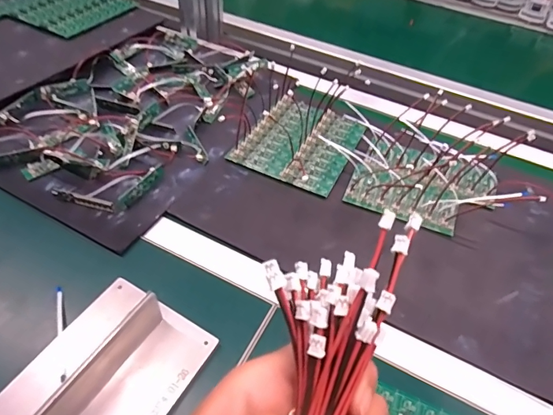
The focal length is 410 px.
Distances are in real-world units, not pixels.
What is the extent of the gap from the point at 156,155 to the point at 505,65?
38.71 inches

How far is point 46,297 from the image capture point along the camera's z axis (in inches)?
17.89

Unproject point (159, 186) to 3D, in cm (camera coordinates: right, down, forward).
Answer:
(-16.1, -2.9, 56.4)

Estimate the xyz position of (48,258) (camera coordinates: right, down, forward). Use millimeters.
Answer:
(-275, 61, 492)

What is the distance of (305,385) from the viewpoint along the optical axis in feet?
0.505

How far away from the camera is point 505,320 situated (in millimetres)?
463

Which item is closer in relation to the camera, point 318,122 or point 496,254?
point 496,254

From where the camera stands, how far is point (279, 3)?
1.582 metres

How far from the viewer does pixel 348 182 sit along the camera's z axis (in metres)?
0.592

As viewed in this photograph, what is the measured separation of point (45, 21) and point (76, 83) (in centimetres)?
17.1

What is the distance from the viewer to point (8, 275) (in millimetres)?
482

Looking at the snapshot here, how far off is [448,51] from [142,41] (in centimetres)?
82.7

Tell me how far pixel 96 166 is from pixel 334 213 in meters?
0.322

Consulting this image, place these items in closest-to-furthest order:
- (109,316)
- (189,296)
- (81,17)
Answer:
1. (109,316)
2. (189,296)
3. (81,17)

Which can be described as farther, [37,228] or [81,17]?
[81,17]

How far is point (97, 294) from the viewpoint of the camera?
454 mm

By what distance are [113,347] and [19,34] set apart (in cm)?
62.8

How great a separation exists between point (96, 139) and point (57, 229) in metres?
0.140

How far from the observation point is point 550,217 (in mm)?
567

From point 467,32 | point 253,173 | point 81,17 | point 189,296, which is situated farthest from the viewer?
point 467,32

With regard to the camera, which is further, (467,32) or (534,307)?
(467,32)

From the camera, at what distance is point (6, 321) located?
0.436 meters

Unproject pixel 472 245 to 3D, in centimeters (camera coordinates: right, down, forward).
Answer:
(25.6, 4.9, 53.4)
